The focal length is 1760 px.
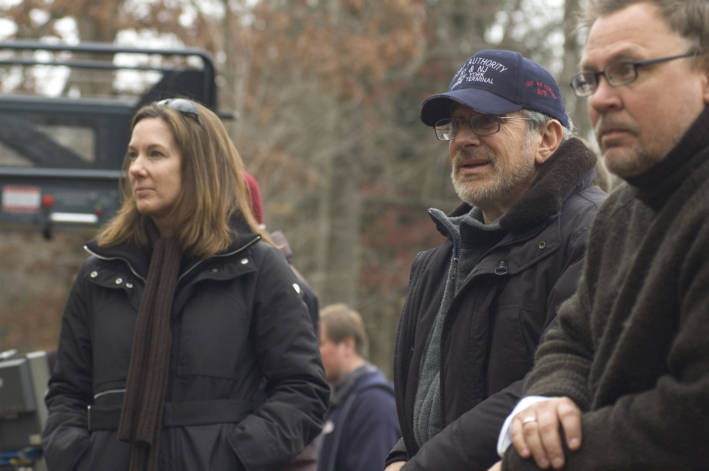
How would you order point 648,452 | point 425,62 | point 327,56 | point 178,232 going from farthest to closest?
1. point 425,62
2. point 327,56
3. point 178,232
4. point 648,452

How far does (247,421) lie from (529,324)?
1689mm

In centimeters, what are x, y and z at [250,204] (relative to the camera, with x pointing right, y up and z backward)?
(-46, 14, -780)

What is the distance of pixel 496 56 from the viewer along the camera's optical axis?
5918 millimetres

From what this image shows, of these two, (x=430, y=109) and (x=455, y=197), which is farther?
(x=455, y=197)

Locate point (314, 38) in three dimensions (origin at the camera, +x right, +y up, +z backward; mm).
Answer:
(-497, 2427, -21687)

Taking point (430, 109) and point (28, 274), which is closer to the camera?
point (430, 109)

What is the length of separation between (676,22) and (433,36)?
27.7 meters

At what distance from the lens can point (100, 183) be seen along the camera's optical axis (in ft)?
40.3

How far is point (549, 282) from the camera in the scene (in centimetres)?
507

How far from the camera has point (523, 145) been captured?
5687mm

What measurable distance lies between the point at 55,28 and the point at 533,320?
20532 mm

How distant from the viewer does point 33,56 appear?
55.4 ft

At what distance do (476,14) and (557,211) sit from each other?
26.1m

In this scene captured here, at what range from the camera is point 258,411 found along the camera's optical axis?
6512 mm

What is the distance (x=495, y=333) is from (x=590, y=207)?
20.4 inches

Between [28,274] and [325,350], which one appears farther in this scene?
[28,274]

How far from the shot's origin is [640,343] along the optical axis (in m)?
3.62

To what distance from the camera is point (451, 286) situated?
5.61m

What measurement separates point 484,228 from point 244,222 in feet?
6.27

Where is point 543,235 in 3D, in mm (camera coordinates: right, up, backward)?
(563, 0, -5234)

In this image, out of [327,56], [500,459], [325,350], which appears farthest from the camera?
[327,56]

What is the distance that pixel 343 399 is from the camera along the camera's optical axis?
1102 centimetres
